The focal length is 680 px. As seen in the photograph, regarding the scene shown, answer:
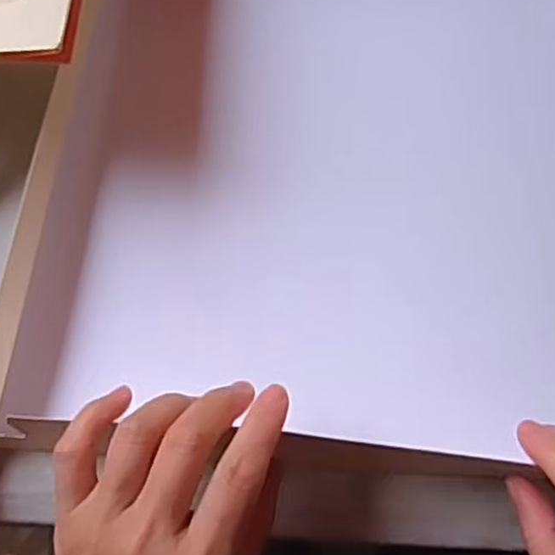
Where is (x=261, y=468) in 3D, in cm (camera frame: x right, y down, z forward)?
(-0.6, 7.2, 27.4)

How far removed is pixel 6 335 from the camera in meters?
0.358

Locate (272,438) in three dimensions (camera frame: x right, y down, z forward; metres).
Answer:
(-0.001, 0.062, 0.282)

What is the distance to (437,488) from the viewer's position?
36.9 centimetres

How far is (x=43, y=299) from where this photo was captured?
0.375 metres

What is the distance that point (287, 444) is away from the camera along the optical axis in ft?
1.084

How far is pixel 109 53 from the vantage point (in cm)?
43.4

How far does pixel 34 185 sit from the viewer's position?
372mm

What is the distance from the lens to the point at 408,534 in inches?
14.05

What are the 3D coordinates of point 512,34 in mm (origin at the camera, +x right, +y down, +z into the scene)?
(168, -175, 461)

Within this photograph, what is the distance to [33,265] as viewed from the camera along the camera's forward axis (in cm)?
37.1

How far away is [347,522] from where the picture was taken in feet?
1.158
